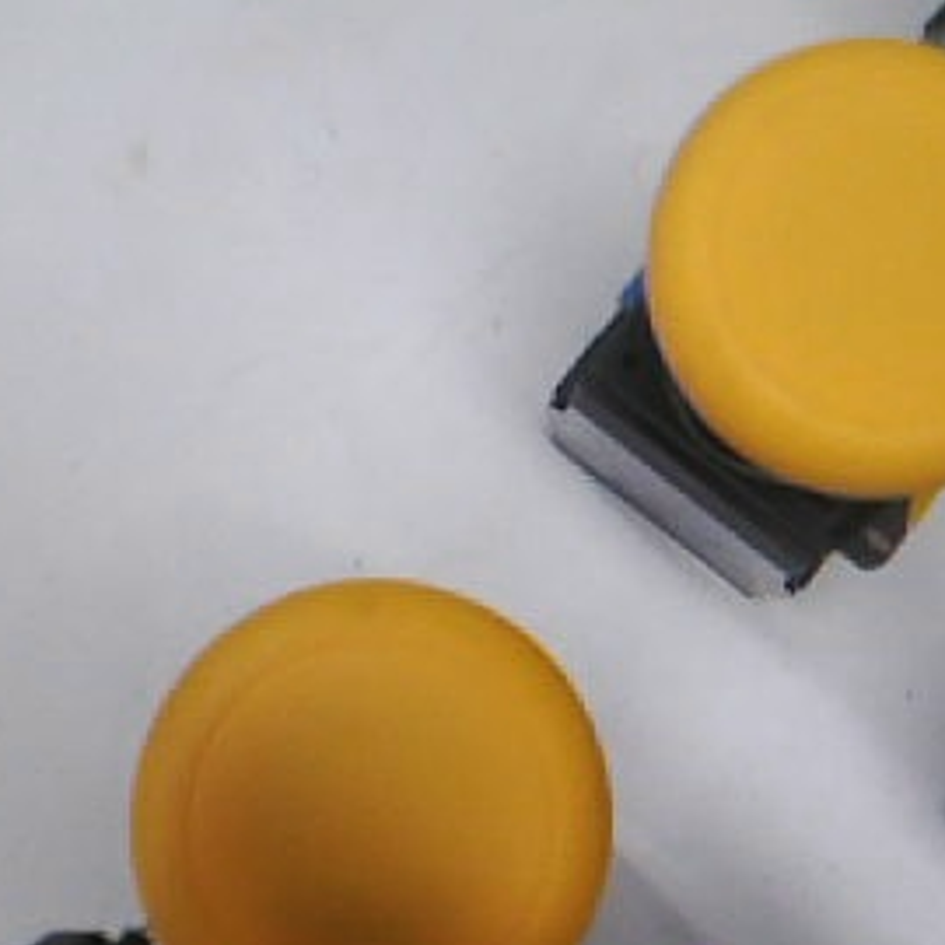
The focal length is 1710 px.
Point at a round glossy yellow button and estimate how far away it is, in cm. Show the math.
Location: (873, 260)
Edge pixels: (873, 40), (873, 495)
Size in pixels = 495 - 40 = 455 px
Actual size: about 3.8 cm
Depth = focal length * actual size / size in pixels = 1710 * 3.8 / 455 = 14.3 cm
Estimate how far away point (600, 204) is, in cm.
21.7
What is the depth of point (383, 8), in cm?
21.7
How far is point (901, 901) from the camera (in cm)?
21.4
